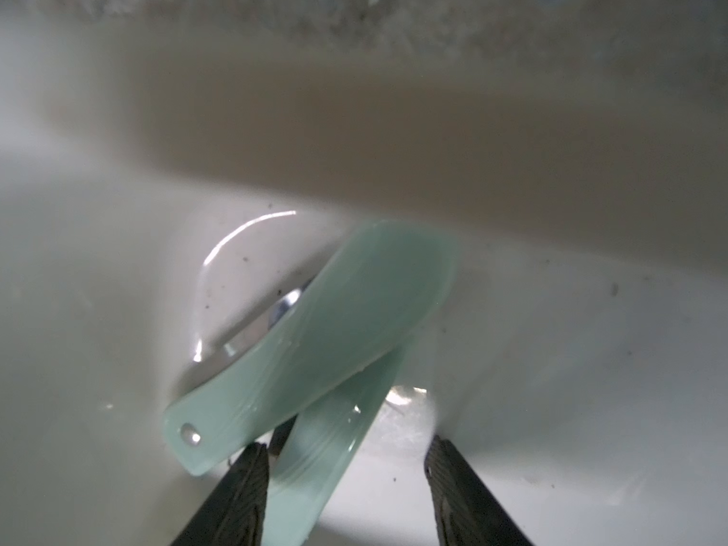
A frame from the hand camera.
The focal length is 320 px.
* **depth reading for the spot at [222, 333] (cm):** 9
* **distance camera to the spot at [355, 487] (cm):** 11
* **the spot at [531, 403] camera range (cm):** 9
* **the spot at [190, 350] range from camera (cm):** 9
* **viewer distance to the spot at [153, 220] (cm):** 8
